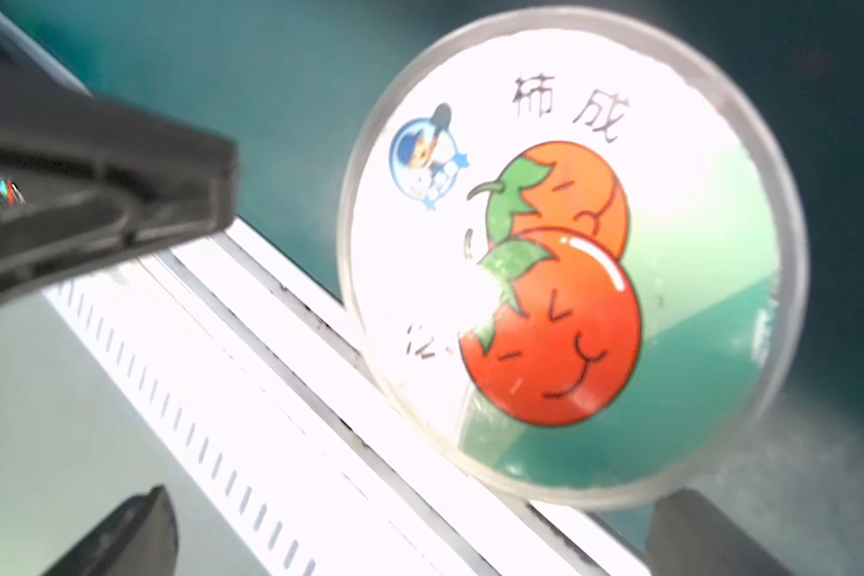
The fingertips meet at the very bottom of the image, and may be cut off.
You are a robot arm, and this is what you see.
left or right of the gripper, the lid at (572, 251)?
right
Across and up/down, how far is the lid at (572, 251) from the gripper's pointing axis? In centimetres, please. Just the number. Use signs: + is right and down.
3.1, -3.9
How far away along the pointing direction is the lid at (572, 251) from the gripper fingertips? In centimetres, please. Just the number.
2.4
